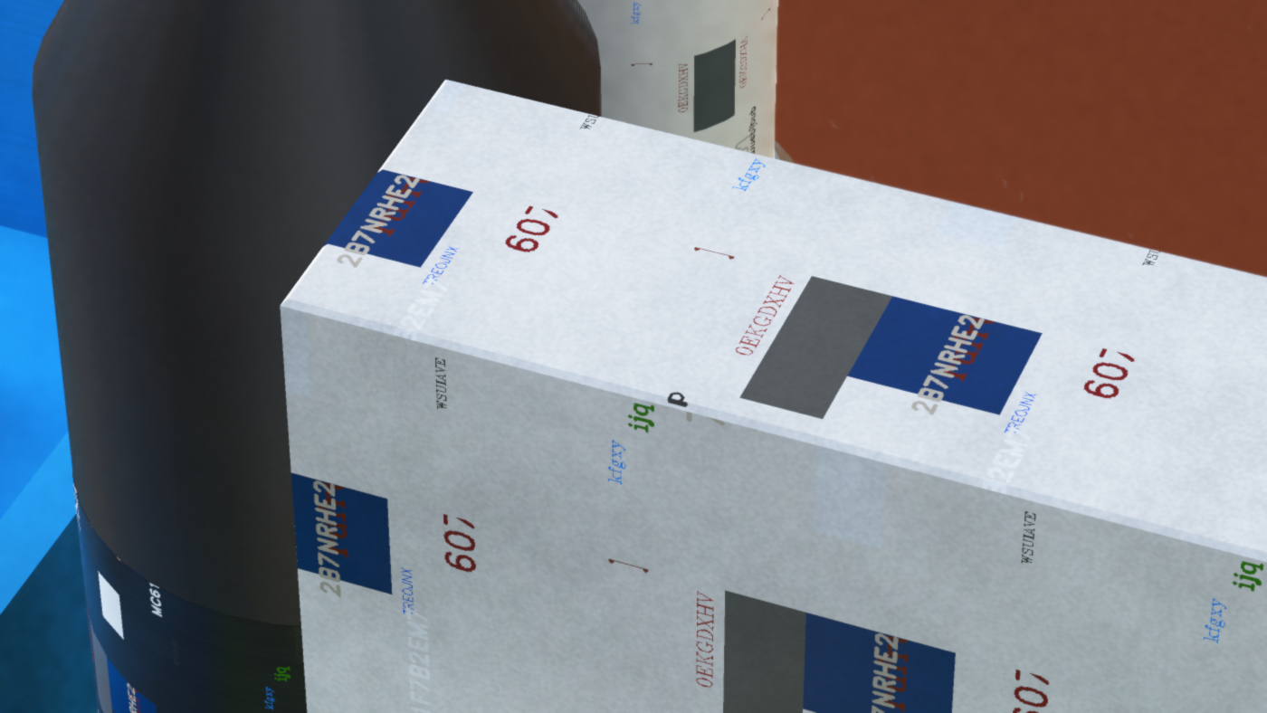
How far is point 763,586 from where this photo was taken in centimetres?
58.5

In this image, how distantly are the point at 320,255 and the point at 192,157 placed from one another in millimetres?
75

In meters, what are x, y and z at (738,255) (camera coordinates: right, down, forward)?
(0.014, -0.013, 0.594)

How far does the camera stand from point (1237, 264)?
242.4 cm

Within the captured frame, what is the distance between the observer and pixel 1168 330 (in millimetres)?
582

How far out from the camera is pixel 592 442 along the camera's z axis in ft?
1.91

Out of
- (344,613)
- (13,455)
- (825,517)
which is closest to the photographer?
(825,517)

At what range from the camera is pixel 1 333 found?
1.01 metres

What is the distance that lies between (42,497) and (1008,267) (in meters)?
0.31

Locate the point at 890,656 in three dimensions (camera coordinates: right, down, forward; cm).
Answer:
(3.3, 3.9, 58.4)

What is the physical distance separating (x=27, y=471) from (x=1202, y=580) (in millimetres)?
463

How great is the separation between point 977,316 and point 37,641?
12.42 inches

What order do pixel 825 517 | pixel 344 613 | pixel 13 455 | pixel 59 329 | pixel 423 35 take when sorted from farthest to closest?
pixel 13 455 → pixel 59 329 → pixel 423 35 → pixel 344 613 → pixel 825 517

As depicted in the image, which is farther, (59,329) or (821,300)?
(59,329)

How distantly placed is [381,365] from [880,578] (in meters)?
0.07

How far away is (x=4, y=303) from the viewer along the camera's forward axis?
1.02 m

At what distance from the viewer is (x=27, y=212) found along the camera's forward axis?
103.2 centimetres

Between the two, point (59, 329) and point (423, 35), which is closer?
point (423, 35)

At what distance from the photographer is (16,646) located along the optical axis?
84.3 centimetres

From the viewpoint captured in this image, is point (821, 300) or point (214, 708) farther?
point (214, 708)

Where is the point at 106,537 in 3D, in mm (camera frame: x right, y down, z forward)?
(-85, 29, 727)

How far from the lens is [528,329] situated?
0.58 metres

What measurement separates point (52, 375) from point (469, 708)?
39.2 cm
